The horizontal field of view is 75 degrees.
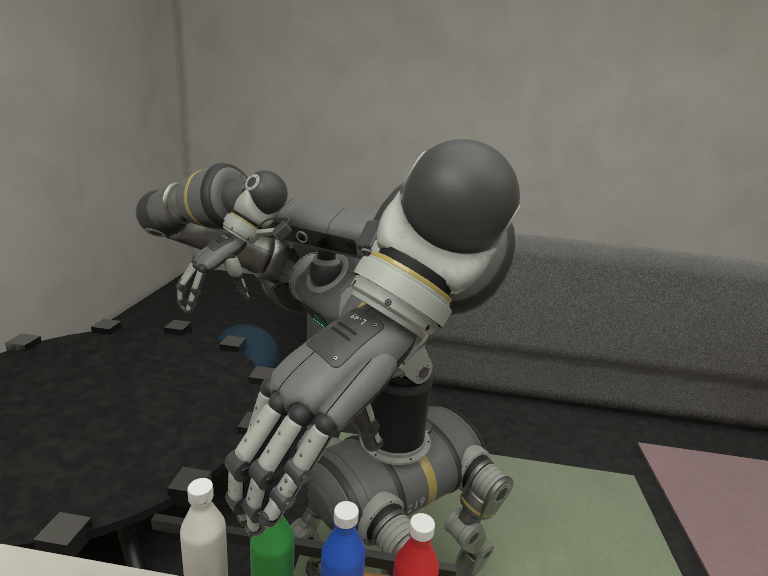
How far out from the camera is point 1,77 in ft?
7.168

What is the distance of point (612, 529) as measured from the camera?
1870 mm

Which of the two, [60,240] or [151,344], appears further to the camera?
[60,240]

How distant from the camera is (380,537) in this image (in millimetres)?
1170

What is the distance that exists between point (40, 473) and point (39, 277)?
141.1cm

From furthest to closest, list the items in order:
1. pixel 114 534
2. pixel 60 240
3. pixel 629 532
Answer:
1. pixel 60 240
2. pixel 629 532
3. pixel 114 534

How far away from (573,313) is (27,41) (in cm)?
285.4

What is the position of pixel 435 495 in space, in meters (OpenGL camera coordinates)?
(0.139, -0.559, -1.338)

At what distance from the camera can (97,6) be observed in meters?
2.707

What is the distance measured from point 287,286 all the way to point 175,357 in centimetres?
125.6

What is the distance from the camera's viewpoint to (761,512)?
2.015m

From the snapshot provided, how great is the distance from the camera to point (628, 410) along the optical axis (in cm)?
265.3

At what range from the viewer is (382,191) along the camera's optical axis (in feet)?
12.206

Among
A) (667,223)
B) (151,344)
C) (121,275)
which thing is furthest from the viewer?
(667,223)

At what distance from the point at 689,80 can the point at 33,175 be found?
3852 mm

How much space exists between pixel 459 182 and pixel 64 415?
1939mm

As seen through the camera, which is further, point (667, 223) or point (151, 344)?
point (667, 223)

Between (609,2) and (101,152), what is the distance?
3225 mm

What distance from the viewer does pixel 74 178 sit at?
269.1cm

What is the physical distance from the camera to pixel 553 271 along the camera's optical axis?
232.4 centimetres

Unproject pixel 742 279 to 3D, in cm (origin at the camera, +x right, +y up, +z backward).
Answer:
(161.0, 3.8, -223.0)

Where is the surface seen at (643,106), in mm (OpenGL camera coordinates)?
(1725, 1206, -3299)

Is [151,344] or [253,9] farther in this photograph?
[253,9]
